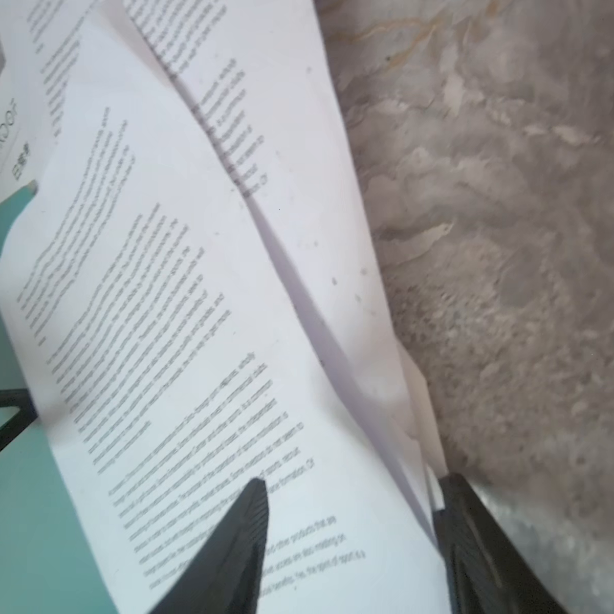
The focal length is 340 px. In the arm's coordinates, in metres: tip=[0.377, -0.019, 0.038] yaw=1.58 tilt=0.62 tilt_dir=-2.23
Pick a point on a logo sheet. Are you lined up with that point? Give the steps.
Logo sheet: at (1, 144)
Going straight down, the gripper lands at: (373, 460)
Gap right in the picture ≈ -0.259 m
Gap up in the picture ≈ 0.132 m
Picture right, in the arm's axes = (cos(yaw), sin(yaw)) = (cos(1.58), sin(1.58)) = (-0.009, 1.000)
Picture up, in the arm's axes = (-sin(yaw), cos(yaw)) = (-1.000, -0.009)
Move = gap right · picture right + gap up · picture up = -0.259 · (-0.009, 1.000) + 0.132 · (-1.000, -0.009) = (-0.130, -0.260) m
Target = tip + move = (0.377, -0.019) + (-0.130, -0.260) = (0.247, -0.279) m
Length of the move = √((-0.130)² + (-0.260)²) = 0.291 m
Lined up (within 0.02 m)? 0.291 ≥ 0.02, so no
